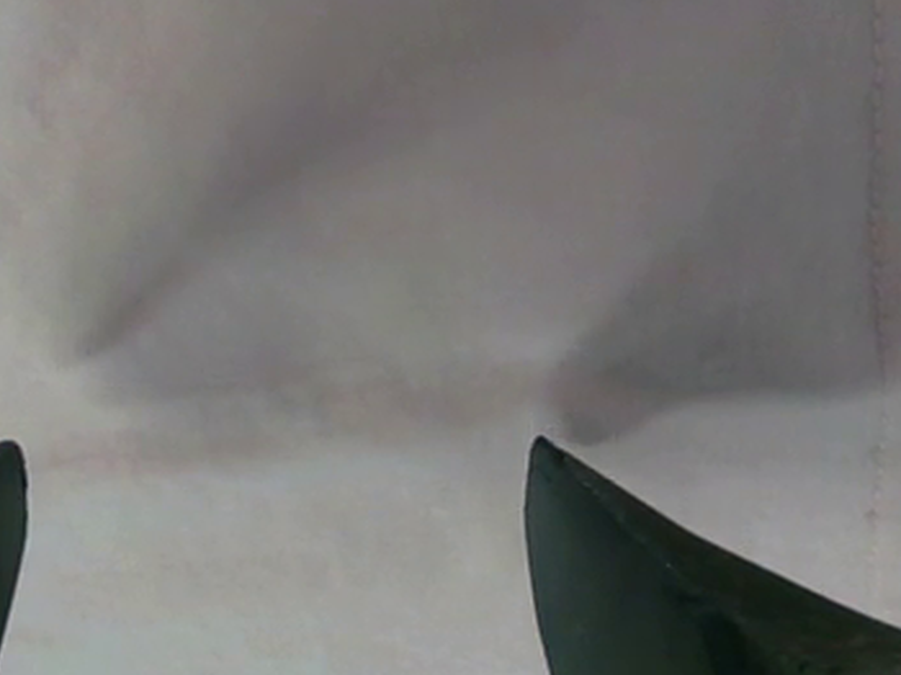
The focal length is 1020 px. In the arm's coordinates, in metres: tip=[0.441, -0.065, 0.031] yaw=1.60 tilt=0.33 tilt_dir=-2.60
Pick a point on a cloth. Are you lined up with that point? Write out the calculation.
Cloth: at (338, 349)
Spot straight below the gripper: (287, 411)
Offset right in the picture ≈ 0.008 m
Offset up in the picture ≈ 0.013 m
Picture right, in the arm's axes = (cos(yaw), sin(yaw)) = (cos(1.60), sin(1.60)) = (-0.029, 1.000)
Picture up, in the arm's axes = (-sin(yaw), cos(yaw)) = (-1.000, -0.029)
Move = offset right * picture right + offset up * picture up = 0.008 * (-0.029, 1.000) + 0.013 * (-1.000, -0.029) = (-0.013, 0.008) m
Target = tip + move = (0.441, -0.065) + (-0.013, 0.008) = (0.428, -0.057) m
Distance to move = sqrt((-0.013)^2 + 0.008^2) = 0.015 m
Lined up (within 0.02 m)? 0.015 < 0.02, so yes
